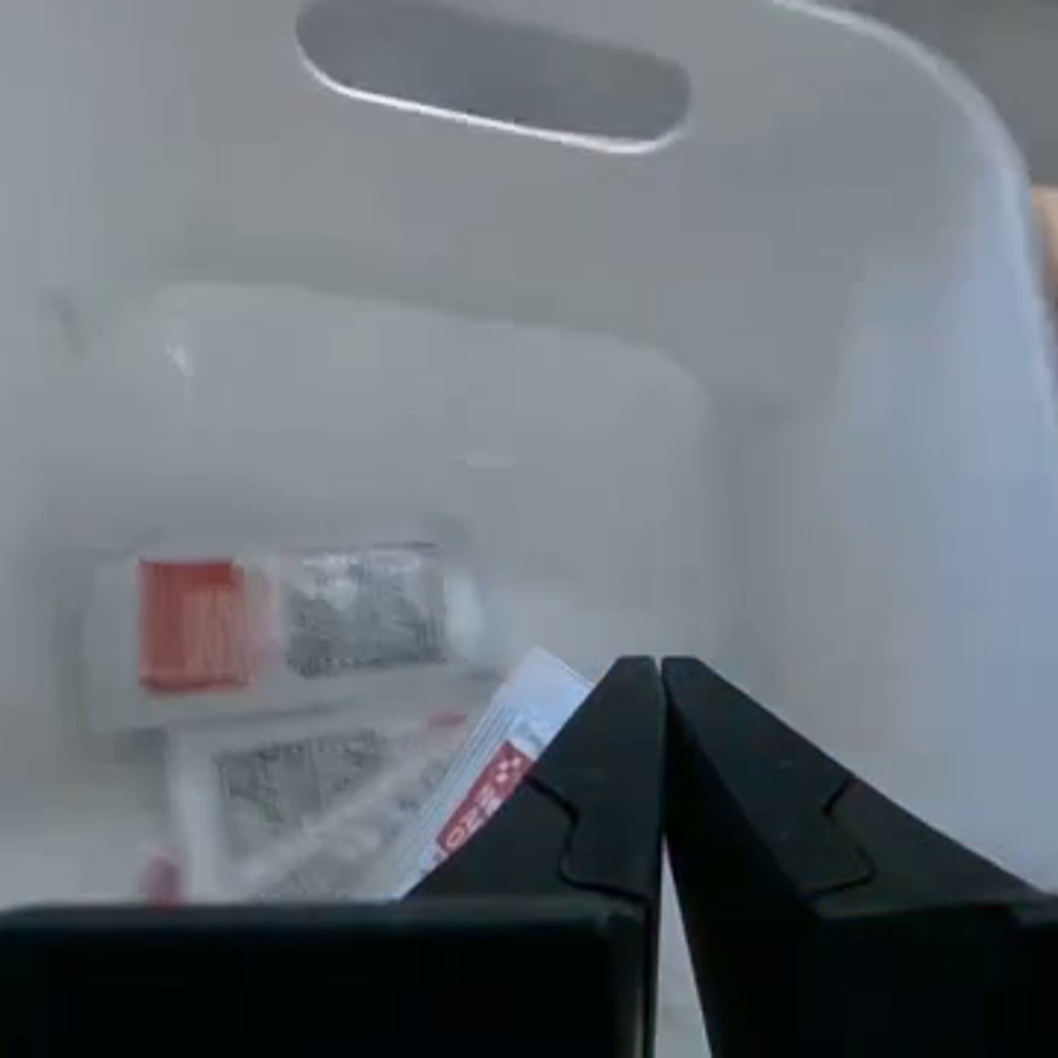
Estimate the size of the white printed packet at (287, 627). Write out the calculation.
Actual size ≈ 6.5 cm
Edge pixels: (82, 643), (483, 613)
Size in pixels = √((483 - 82)² + (643 - 613)²) = 402 px
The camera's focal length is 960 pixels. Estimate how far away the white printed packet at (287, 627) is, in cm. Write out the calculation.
Distance from the camera = focal length × actual size / size in pixels = 960 × 6.5 / 402 = 15.5 cm
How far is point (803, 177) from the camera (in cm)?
15.4
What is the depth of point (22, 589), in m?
0.145
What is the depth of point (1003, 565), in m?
0.130
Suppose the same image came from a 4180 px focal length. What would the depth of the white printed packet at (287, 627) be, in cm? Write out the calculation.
Distance from the camera = focal length × actual size / size in pixels = 4180 × 6.5 / 402 = 67.6 cm
